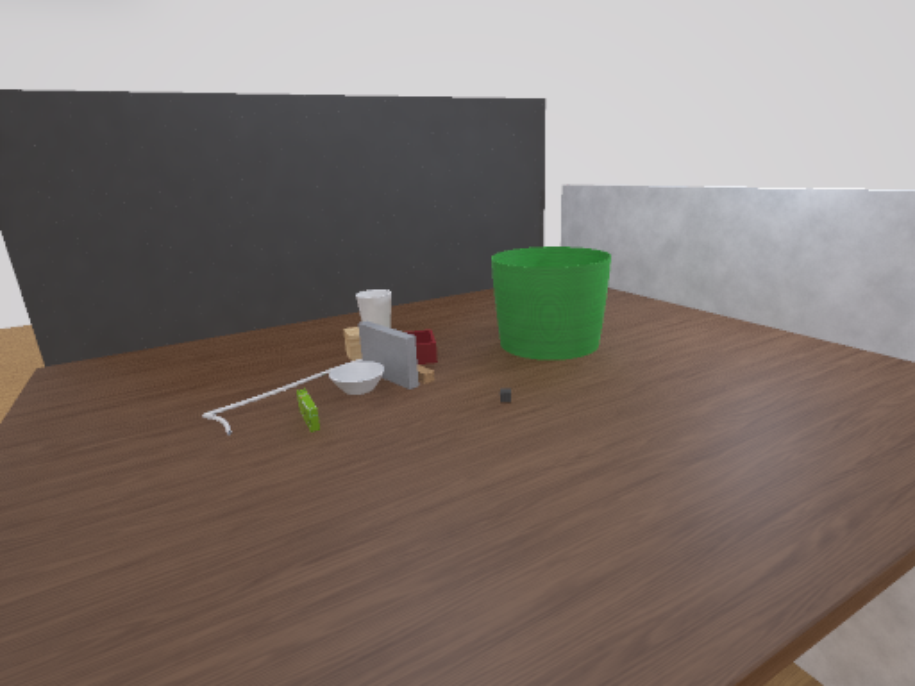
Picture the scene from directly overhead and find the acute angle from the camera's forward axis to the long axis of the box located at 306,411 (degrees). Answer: 26°
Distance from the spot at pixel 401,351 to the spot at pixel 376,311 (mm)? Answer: 249 mm
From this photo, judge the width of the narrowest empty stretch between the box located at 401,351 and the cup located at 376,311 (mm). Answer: 132 mm
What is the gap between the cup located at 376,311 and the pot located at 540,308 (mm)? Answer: 219 mm
